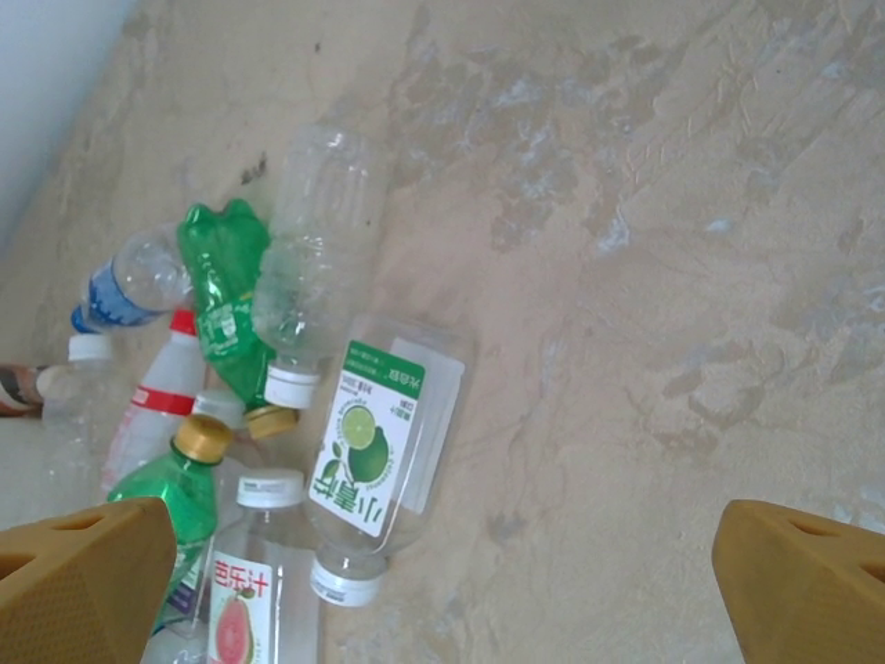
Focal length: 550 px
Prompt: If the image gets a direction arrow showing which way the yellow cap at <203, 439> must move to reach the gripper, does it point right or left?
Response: right

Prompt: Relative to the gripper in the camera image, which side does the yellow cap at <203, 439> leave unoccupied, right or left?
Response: right

